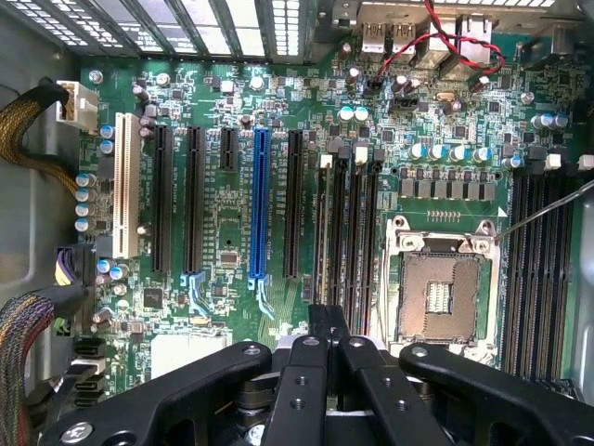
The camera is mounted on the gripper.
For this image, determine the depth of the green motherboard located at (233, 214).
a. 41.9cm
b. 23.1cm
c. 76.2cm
b. 23.1cm
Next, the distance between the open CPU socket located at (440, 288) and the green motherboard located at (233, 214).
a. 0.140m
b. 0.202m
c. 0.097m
a. 0.140m
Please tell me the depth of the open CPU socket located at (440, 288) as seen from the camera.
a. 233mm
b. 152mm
a. 233mm
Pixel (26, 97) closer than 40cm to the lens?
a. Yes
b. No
a. Yes
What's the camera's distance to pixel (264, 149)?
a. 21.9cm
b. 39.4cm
a. 21.9cm
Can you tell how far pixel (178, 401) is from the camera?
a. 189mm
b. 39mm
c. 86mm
c. 86mm
